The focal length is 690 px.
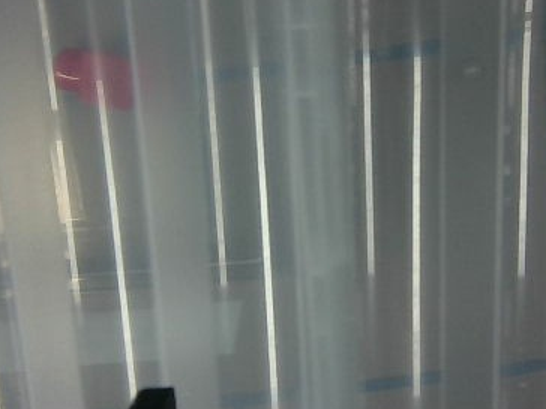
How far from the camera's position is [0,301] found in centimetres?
31.6

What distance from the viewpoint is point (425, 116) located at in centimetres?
27.3

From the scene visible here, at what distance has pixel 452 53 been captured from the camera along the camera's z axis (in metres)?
0.264

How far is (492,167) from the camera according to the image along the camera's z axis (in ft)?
0.908

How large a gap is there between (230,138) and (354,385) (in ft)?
0.405

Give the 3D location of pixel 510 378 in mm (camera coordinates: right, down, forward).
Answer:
(105, 77, 305)

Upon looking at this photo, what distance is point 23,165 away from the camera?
0.970 feet

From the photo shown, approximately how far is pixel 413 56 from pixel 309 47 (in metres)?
0.041

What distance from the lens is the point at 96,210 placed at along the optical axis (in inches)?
11.79

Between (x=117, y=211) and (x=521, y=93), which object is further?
(x=117, y=211)

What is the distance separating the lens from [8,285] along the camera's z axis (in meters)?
0.313

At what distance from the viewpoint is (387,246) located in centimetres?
29.3

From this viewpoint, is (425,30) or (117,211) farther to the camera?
(117,211)

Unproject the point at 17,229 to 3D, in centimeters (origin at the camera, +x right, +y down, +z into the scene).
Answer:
(-10.7, 1.0, 30.5)

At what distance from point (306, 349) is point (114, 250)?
0.093 metres

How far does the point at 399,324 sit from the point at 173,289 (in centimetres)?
9.9

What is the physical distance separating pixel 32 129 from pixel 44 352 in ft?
0.329

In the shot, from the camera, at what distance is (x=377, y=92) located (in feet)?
0.893

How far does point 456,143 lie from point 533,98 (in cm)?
3.5

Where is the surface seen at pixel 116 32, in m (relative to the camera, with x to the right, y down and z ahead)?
(-0.061, -0.068, 0.275)

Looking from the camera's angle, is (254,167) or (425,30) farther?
(254,167)
